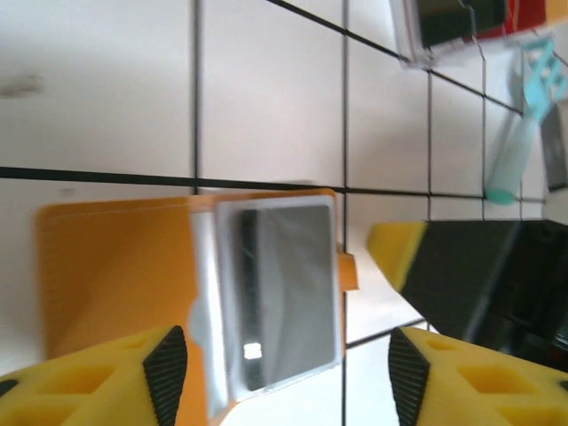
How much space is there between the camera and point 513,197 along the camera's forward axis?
1.080ft

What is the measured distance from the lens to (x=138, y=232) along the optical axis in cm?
13.5

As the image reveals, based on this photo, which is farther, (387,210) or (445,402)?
(387,210)

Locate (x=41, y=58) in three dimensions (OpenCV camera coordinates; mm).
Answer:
(-86, -56, 125)

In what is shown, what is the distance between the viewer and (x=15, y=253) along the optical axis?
121mm

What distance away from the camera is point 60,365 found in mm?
70

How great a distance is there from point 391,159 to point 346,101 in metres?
0.058

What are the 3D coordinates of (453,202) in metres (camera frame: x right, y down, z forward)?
(0.149, -0.011, 0.306)

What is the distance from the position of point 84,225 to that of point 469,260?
0.151 m

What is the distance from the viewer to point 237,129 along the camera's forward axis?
0.571 feet

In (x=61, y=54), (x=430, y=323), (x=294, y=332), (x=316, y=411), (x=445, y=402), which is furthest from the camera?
(x=316, y=411)

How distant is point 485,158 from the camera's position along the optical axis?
1.132ft

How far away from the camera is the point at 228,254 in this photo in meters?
0.158

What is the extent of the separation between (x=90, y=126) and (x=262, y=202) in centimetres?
7.8

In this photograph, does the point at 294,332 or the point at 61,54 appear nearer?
the point at 61,54

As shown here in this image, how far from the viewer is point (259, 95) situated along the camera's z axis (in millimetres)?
182

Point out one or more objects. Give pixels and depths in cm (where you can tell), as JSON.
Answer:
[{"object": "clear box", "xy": [453, 27]}, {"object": "holder", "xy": [116, 276], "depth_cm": 13.0}, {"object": "dark card", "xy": [288, 287], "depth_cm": 18.1}]

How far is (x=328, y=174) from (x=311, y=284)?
68 millimetres
